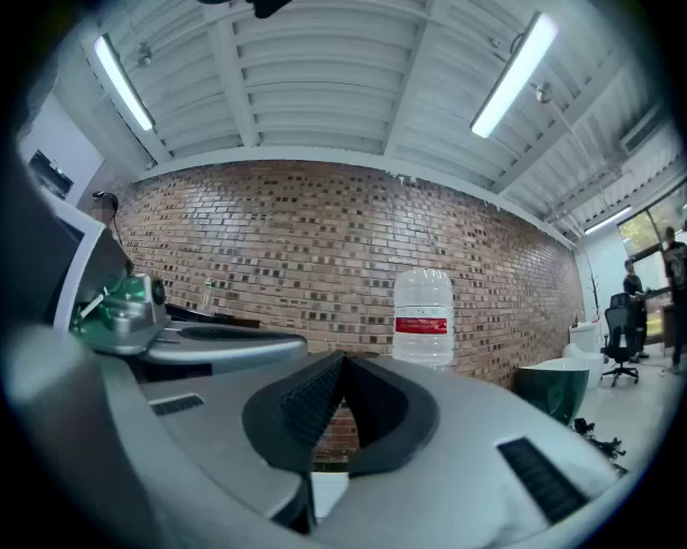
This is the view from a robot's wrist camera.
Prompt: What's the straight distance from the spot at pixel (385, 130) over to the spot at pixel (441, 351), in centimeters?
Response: 196.4 centimeters.

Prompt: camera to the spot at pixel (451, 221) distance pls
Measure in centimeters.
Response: 129.5 centimeters.

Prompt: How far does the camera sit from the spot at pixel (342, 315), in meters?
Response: 0.973 meters.

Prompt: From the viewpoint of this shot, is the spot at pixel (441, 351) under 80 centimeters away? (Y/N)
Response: Y.

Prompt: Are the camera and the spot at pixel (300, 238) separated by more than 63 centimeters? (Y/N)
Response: Y.

